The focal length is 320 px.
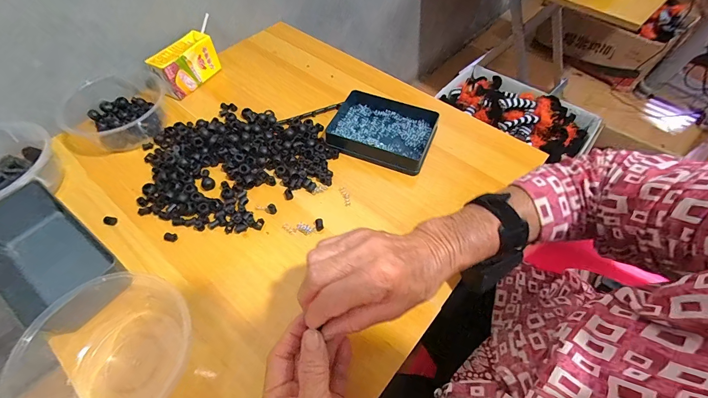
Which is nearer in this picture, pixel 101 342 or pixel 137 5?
pixel 101 342

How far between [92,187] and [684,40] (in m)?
1.919

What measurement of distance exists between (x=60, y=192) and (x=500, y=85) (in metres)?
1.068

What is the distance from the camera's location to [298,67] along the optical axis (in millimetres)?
611

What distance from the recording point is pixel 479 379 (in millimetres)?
320

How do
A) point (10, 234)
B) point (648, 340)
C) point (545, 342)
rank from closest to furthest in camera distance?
point (648, 340)
point (545, 342)
point (10, 234)

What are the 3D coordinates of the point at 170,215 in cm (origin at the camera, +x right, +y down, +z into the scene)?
(-23.9, 2.1, 41.9)

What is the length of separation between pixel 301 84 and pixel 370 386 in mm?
488

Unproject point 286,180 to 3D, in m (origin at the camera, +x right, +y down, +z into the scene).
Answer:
(-0.092, -0.025, 0.443)

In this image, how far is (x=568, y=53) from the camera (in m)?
1.424

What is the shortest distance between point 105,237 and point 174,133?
0.591 feet

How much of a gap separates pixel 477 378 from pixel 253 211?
318mm

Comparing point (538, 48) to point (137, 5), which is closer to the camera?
point (137, 5)

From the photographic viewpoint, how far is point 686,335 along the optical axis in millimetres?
213

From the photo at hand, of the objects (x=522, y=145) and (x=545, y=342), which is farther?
(x=522, y=145)

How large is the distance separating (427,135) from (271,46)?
0.379 m

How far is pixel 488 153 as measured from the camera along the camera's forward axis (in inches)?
19.06

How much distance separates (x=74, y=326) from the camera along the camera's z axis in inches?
13.46

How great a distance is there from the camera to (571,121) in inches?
34.68

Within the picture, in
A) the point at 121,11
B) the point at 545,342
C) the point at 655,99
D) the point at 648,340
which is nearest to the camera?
the point at 648,340

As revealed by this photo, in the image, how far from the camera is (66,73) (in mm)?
471

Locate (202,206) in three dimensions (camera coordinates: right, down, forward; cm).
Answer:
(-19.6, 0.9, 41.8)

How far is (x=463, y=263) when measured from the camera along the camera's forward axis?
0.290 m
